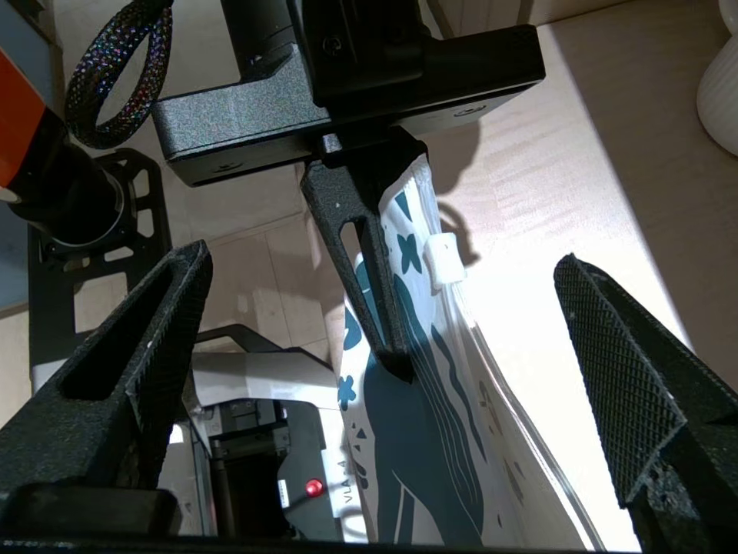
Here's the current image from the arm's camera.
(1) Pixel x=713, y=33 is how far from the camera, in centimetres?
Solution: approximately 35.7 cm
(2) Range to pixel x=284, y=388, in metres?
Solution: approximately 0.838 m
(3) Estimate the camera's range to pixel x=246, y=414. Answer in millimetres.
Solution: approximately 868 mm
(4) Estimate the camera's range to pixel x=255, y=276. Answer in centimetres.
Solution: approximately 119.8 cm
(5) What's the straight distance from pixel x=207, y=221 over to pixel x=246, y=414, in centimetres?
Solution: approximately 60.0 cm
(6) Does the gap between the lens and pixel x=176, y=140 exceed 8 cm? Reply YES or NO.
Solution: YES
